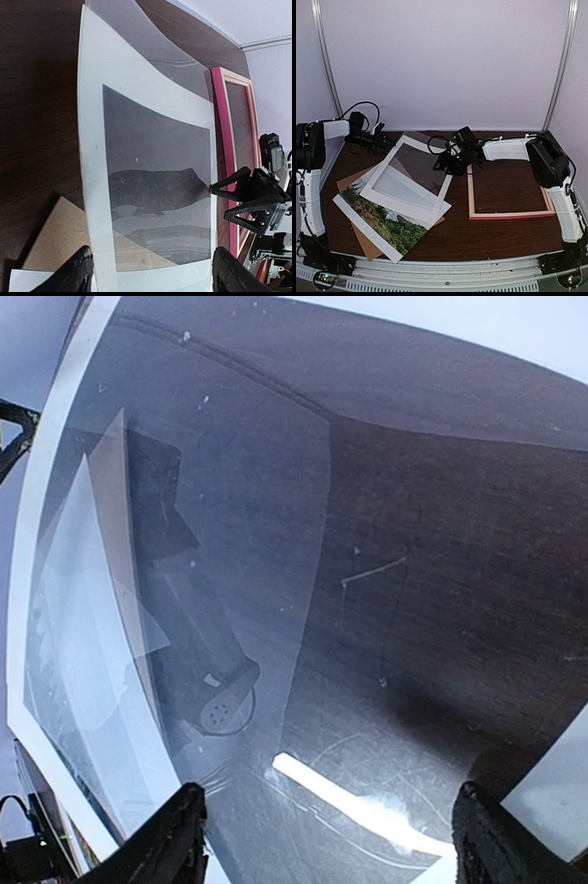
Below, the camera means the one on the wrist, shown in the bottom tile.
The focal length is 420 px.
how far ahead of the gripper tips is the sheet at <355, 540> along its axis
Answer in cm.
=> 4.8
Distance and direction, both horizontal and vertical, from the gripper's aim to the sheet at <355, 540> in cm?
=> right 0.7, up 5.3
